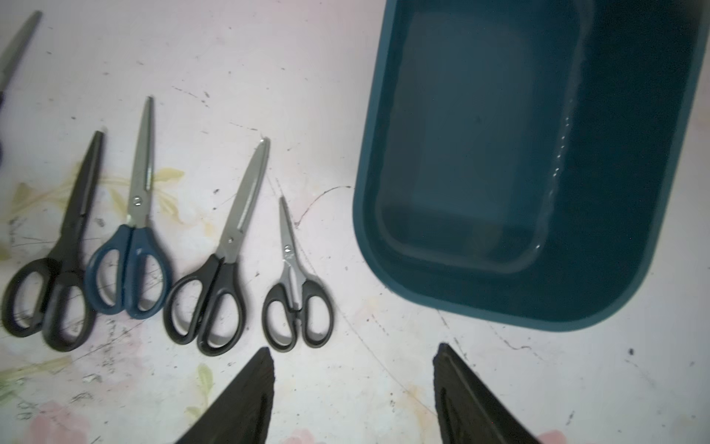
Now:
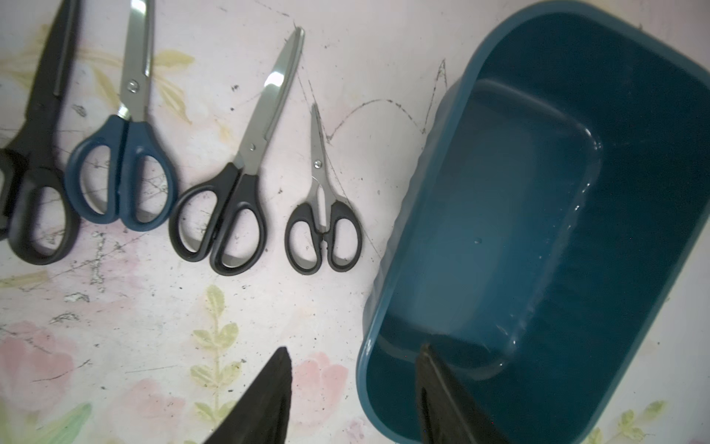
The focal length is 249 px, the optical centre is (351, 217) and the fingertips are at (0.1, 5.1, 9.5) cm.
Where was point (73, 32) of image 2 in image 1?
[97, 164]
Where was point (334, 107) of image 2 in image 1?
[299, 197]
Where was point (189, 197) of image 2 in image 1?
[180, 286]
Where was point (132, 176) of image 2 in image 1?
[135, 272]
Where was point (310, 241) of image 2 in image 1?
[285, 319]
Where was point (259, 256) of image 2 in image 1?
[239, 336]
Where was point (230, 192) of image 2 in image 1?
[213, 280]
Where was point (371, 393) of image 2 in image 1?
out of view
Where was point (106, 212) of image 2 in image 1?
[115, 304]
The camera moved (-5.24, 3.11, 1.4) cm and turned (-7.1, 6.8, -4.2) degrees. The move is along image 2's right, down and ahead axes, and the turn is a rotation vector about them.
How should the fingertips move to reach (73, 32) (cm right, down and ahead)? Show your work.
Match in image 1: (97, 164)
Lens distortion: small, but non-square pixels can throw off triangulation
Estimated depth ~ 16.0 cm
Right of the camera ~ -18.0 cm
Down from the camera ~ -11.1 cm
From the fingertips = (right, down, depth) - fingertips = (-18.0, -11.1, 16.0) - (0.1, 5.1, 9.5) = (-18.1, -16.2, 6.5) cm
Is that point where the fingertips would close? no
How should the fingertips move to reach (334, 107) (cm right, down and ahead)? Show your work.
Match in image 1: (299, 197)
Lens distortion: small
Corrected for the turn = (299, 197) rotated by (7.1, -6.8, 4.2) degrees = (269, 159)
Disparity in x = 269 - 334 = -65 px
Pixels from centre = 269 - 351 = -82 px
Depth = (focal length * move right - pixels from centre * move ahead) / disparity = (249 * (-5.24) - (-82) * 1.4) / (-65) = (-1304.76 - (-114.8)) / (-65) = -1189.96 / (-65) = 18.3 cm
Right of the camera ~ -1.2 cm
Down from the camera ~ -7.4 cm
From the fingertips = (right, down, depth) - fingertips = (-1.2, -7.4, 18.3) - (0.1, 5.1, 9.5) = (-1.3, -12.5, 8.8) cm
Is that point where the fingertips would close? no
